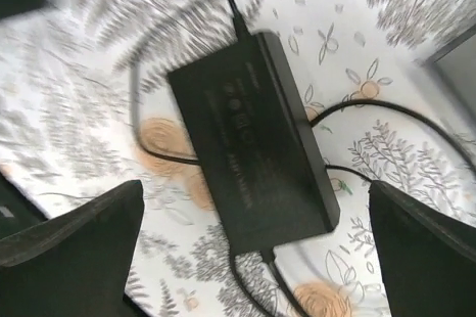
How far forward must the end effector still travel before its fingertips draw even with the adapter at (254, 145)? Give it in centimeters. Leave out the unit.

4.4

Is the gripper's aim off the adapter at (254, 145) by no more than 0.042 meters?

Yes.

